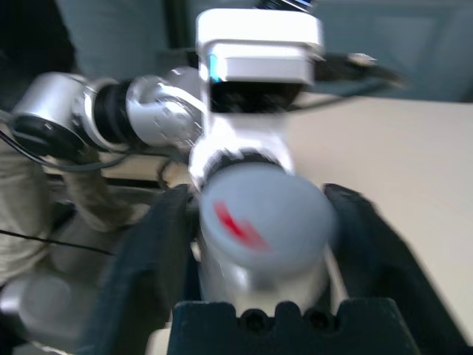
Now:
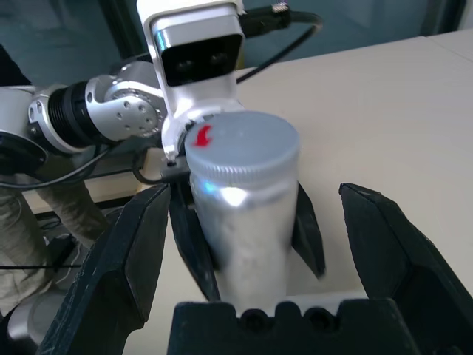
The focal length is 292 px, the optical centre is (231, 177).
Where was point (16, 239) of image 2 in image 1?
[23, 202]
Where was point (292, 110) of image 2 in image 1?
[327, 142]
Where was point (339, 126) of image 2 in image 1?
[374, 171]
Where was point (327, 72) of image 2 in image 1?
[369, 108]
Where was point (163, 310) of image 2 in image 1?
hidden
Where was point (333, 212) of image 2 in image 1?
hidden
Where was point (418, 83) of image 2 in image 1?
[464, 143]
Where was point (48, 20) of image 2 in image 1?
out of view
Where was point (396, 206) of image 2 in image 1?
on the gripper
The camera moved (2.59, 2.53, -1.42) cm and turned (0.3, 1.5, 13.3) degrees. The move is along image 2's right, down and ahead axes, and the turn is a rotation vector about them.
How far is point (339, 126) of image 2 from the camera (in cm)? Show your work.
Same point in image 1: (374, 171)
Lens distortion: small
Without the rotation = (374, 171) rotated by (-0.3, -1.5, -13.3) degrees = (360, 141)
Shift in x = 360 - 339 = 21 px
Pixels from centre = 360 - 231 = 129 px
Depth = (focal length * move right - pixels from centre * move ahead) / shift = (292 * 2.59 - 129 * (-1.42)) / 21 = (756.28 - (-183.18)) / 21 = 939.46 / 21 = 44.7 cm
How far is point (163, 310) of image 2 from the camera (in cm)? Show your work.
Same point in image 1: hidden, so can't triangulate
Depth: about 26.0 cm
